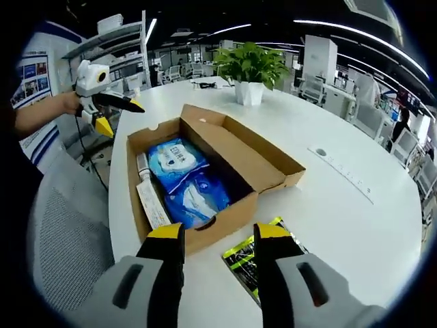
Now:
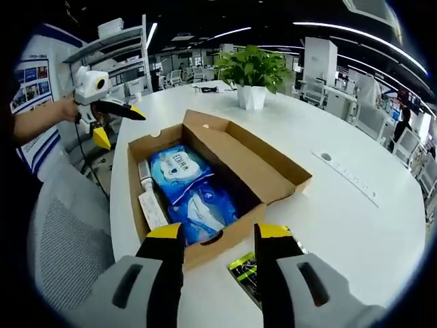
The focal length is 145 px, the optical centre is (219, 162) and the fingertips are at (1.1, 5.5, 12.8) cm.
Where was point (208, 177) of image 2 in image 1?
[203, 168]
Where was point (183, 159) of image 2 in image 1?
[180, 151]
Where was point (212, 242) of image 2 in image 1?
[205, 227]
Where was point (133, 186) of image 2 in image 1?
[131, 177]
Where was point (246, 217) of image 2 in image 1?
[238, 204]
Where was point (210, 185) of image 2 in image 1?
[206, 176]
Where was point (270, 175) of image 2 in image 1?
[264, 169]
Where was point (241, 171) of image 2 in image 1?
[235, 163]
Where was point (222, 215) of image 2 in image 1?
[216, 204]
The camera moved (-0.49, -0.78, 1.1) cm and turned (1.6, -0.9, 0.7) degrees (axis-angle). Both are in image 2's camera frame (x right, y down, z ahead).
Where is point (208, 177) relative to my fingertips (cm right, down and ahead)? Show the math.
Same point in image 1: (203, 168)
Lens distortion: small
Without the rotation = (203, 168) rotated by (-1.6, 0.9, -0.7) degrees = (205, 172)
Shift in y = 172 - 177 = -5 px, too small to triangulate
Depth by eye ≈ 25.6 cm
Right of the camera = (x - centre x) × depth / focal length = (208 - 219) × 25.6 / 145 = -1.9 cm
Down from the camera = (y - centre y) × depth / focal length = (177 - 162) × 25.6 / 145 = 2.6 cm
From the fingertips = (right, down, depth) - fingertips = (-1.9, 2.6, 25.6) - (1.1, 5.5, 12.8) = (-3.0, -2.9, 12.8) cm
If I closed now, would that point be between the fingertips? no
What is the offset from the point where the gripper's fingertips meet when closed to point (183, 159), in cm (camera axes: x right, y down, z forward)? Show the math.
Same point in image 1: (180, 151)
Lens distortion: small
Without the rotation = (180, 151) rotated by (-1.6, 0.9, -0.7) degrees = (182, 156)
Shift in y = 156 - 159 = -3 px, too small to triangulate
Depth by eye ≈ 32.2 cm
Right of the camera ≈ -8.2 cm
Down from the camera ≈ -0.6 cm
From the fingertips = (right, down, depth) - fingertips = (-8.2, -0.6, 32.2) - (1.1, 5.5, 12.8) = (-9.3, -6.1, 19.4) cm
If I closed now, would that point be between the fingertips? no
